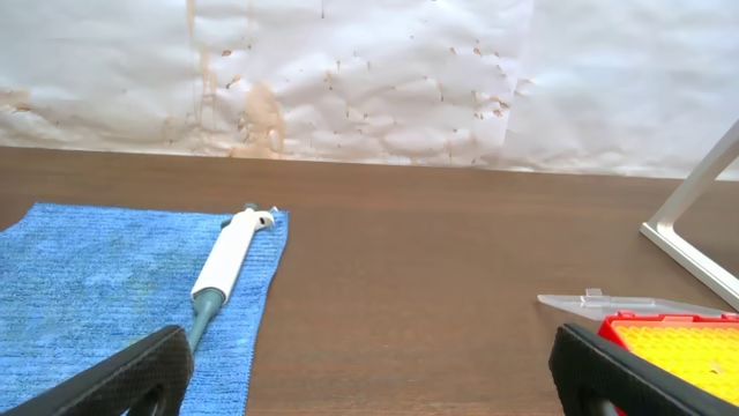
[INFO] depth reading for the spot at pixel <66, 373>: 26 cm
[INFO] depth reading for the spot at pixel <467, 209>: 51 cm
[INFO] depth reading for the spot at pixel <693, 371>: 23 cm
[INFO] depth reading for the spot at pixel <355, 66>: 56 cm
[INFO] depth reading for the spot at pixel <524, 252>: 43 cm
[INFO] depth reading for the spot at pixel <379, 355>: 30 cm
